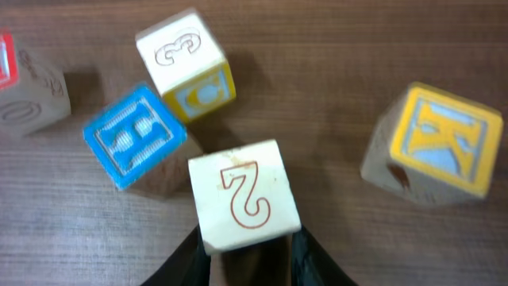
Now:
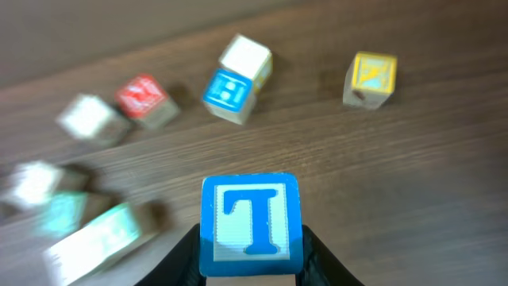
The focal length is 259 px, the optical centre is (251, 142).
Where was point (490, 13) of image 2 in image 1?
out of view
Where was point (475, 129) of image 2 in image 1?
out of view
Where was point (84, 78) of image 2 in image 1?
out of view
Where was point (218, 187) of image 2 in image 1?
moved
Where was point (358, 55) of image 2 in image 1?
[414, 90]
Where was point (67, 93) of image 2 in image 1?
out of view
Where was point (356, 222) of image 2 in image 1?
out of view
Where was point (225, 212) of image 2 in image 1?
moved
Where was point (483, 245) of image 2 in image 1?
out of view
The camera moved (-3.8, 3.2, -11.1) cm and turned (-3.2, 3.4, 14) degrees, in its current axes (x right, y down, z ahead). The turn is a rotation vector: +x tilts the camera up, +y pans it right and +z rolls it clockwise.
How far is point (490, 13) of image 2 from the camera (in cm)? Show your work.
In image 1: out of view, so can't triangulate
Estimated depth ≈ 23.6 cm
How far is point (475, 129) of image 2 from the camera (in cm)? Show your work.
In image 1: out of view, so can't triangulate
Estimated depth ≈ 21.0 cm
